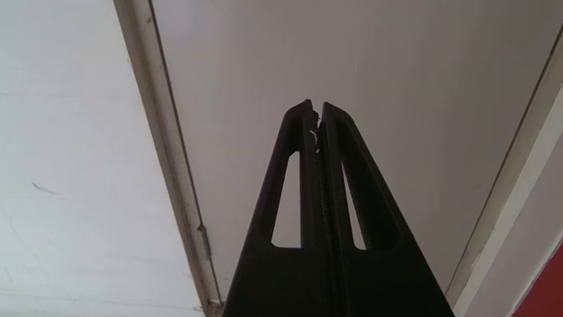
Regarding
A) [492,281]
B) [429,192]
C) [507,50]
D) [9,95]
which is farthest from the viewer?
[492,281]

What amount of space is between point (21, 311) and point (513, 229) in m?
1.136

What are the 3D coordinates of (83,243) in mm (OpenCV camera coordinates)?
(-393, 169, 866)

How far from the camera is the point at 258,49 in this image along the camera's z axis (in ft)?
1.879

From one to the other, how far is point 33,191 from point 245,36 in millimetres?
494

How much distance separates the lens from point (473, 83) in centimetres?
58.6

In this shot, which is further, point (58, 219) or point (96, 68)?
point (58, 219)

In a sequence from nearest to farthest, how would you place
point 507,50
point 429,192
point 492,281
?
point 507,50 → point 429,192 → point 492,281

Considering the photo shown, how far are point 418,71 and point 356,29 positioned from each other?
107mm

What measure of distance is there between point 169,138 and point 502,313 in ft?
2.498

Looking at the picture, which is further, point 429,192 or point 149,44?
point 429,192

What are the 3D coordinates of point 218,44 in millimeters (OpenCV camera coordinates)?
(-84, -154, 570)

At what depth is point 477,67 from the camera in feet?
1.868

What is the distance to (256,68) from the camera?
0.593 meters

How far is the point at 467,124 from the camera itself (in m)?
0.635

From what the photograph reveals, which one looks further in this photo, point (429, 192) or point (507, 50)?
point (429, 192)

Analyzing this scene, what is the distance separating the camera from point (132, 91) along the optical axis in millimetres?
598

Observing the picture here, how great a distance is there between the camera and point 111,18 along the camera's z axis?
0.524 metres

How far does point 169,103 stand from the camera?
64.7cm

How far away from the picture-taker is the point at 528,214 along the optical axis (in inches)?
27.66

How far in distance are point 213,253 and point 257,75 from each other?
17.80 inches

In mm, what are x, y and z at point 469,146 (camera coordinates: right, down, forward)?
(288, -20, 662)

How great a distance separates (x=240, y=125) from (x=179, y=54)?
0.143m
